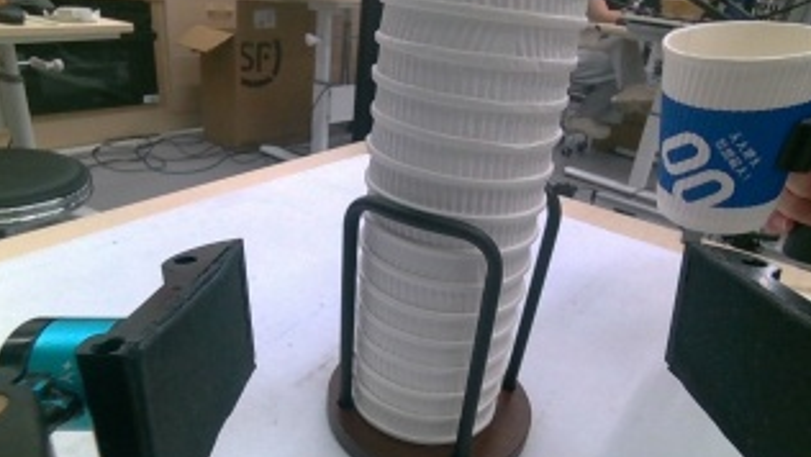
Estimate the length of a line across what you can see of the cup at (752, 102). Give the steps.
True size ≈ 10.8 cm
Opposite edges: (748, 231), (756, 21)
Size in pixels = √((756 - 748)² + (231 - 21)²) = 210 px
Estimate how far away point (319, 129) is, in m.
2.379
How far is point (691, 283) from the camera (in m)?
0.097
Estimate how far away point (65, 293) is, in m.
0.359
